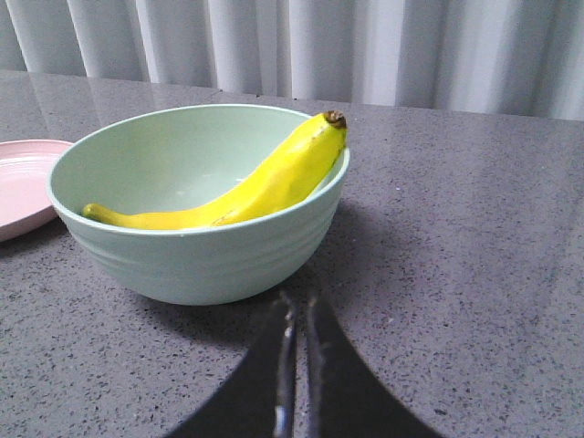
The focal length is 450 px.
Prompt: how far away is the point at [147, 322] from the camera in this shot
Response: The camera is 301 mm from the point at [147, 322].

Prompt: Guess how far the point at [297, 104] is from the lens.
Response: Somewhere near 681 mm.

Prompt: From the point at [297, 104], how far is the point at [279, 297]?
Response: Looks like 426 mm.

Prompt: Give me the depth of the point at [279, 297].
Response: Somewhere near 319 mm.

Prompt: Roughly how far is the point at [48, 264] from the point at [365, 191] in the actual scene?
Response: I get 287 mm.

Prompt: So how far away from us is the point at [48, 264] in this picture?
Response: It's about 357 mm away.

Prompt: How far away from the viewer does the point at [126, 148] sit?
Response: Its depth is about 361 mm.

Prompt: Which is the more distant of the point at [68, 302] and the point at [365, 191]?
Response: The point at [365, 191] sits farther back.

